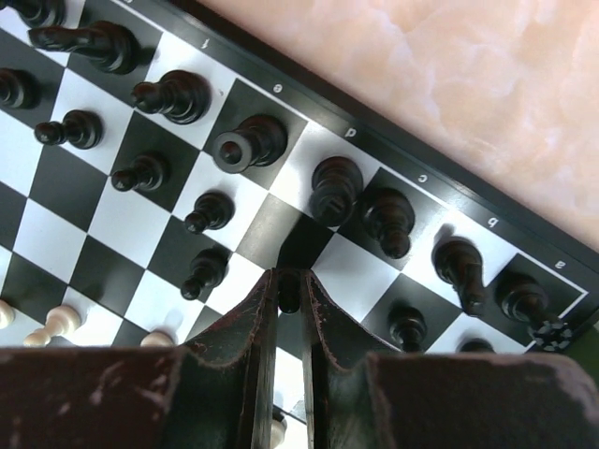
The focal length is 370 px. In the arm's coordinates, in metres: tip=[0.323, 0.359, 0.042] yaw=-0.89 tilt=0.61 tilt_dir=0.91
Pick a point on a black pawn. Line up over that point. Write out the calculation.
Black pawn: pixel (80, 128)
Spot straight below the gripper: (290, 277)
Error right in the picture ≈ -0.084 m
Error up in the picture ≈ 0.057 m
Picture right, in the arm's axes = (cos(yaw), sin(yaw)) = (cos(-0.89), sin(-0.89)) = (0.629, -0.777)
Picture up, in the arm's axes = (-sin(yaw), cos(yaw)) = (0.777, 0.629)
Move = error right × picture right + error up × picture up = -0.084 × (0.629, -0.777) + 0.057 × (0.777, 0.629) = (-0.009, 0.101) m
New position = tip + move = (0.323, 0.359) + (-0.009, 0.101) = (0.314, 0.460) m
Length of the move = √((-0.009)² + 0.101²) = 0.101 m
Already lined up (within 0.02 m)? 0.101 ≥ 0.02, so no
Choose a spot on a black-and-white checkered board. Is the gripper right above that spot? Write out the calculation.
Black-and-white checkered board: pixel (94, 248)
Spot straight below the gripper: (290, 277)
Error right in the picture ≈ -0.094 m
Error up in the picture ≈ 0.004 m
Picture right, in the arm's axes = (cos(yaw), sin(yaw)) = (cos(-0.89), sin(-0.89)) = (0.629, -0.777)
Picture up, in the arm's axes = (-sin(yaw), cos(yaw)) = (0.777, 0.629)
Move = error right × picture right + error up × picture up = -0.094 × (0.629, -0.777) + 0.004 × (0.777, 0.629) = (-0.056, 0.076) m
New position = tip + move = (0.323, 0.359) + (-0.056, 0.076) = (0.267, 0.435) m
Length of the move = √((-0.056)² + 0.076²) = 0.094 m
Lined up (within 0.02 m)? 0.094 ≥ 0.02, so no
